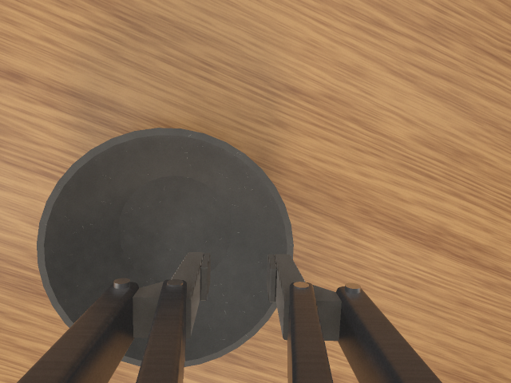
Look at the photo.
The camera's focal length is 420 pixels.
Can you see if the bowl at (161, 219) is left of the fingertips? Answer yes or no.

Yes

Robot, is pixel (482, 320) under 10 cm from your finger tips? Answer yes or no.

No

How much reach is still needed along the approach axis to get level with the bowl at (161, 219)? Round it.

6 cm

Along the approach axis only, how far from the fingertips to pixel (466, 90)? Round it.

8 cm

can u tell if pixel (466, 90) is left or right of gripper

Right

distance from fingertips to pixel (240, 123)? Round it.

9 cm

